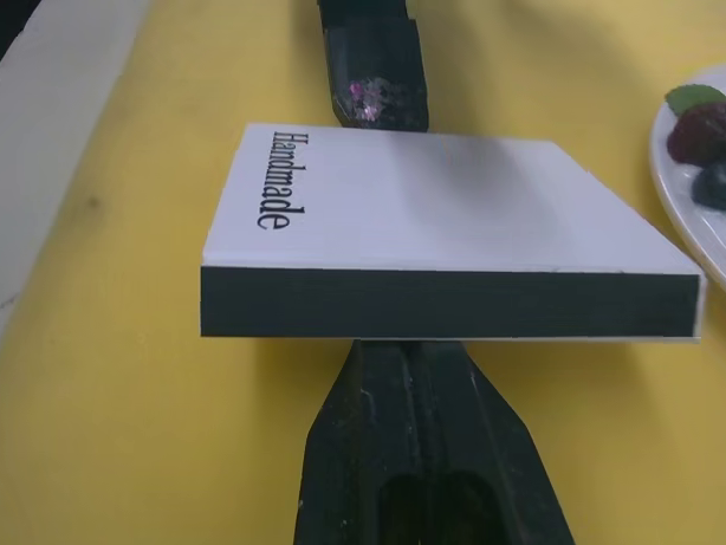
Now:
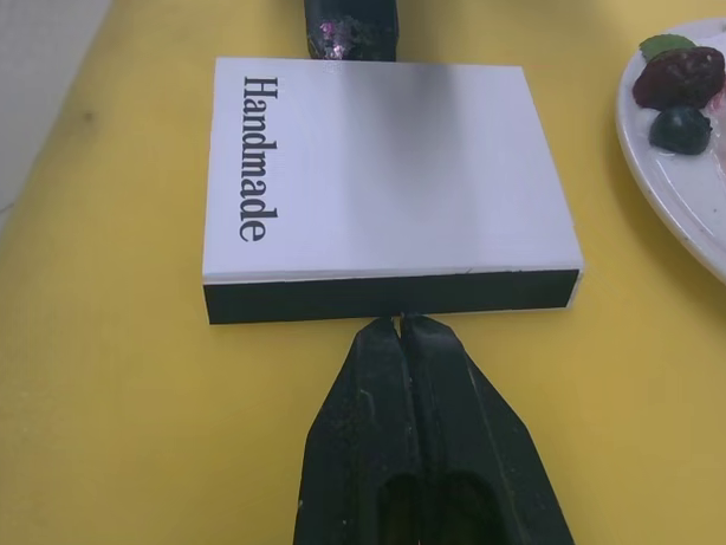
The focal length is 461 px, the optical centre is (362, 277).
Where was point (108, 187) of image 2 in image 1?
[116, 279]
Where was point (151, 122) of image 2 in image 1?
[160, 204]
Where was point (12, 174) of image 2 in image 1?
[14, 267]
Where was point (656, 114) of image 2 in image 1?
[697, 170]
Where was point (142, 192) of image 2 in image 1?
[153, 282]
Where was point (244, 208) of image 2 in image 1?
moved
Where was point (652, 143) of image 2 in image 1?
[696, 202]
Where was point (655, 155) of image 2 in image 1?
[701, 214]
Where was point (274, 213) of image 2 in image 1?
moved
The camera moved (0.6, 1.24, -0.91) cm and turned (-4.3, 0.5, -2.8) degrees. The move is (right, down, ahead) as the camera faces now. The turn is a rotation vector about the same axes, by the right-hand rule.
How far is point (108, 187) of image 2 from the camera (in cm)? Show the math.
Match in image 1: (116, 279)
Lens distortion: small
With the camera's turn undone = (116, 279) rotated by (4.3, -0.5, 2.8) degrees = (111, 232)
Shift in y = 232 - 187 = 45 px
Pixels from centre = 232 - 277 = -45 px
Depth = (focal length · move down - pixels from centre · move ahead) / shift = (461 · 1.24 - (-45) · (-0.91)) / 45 = (571.64 - 40.95) / 45 = 530.69 / 45 = 11.8 cm
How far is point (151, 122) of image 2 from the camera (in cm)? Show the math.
Match in image 1: (160, 204)
Lens distortion: small
With the camera's turn undone = (160, 204) rotated by (4.3, -0.5, 2.8) degrees = (157, 158)
Shift in y = 158 - 122 = 36 px
Pixels from centre = 158 - 277 = -119 px
Depth = (focal length · move down - pixels from centre · move ahead) / shift = (461 · 1.24 - (-119) · (-0.91)) / 36 = (571.64 - 108.29) / 36 = 463.35 / 36 = 12.9 cm
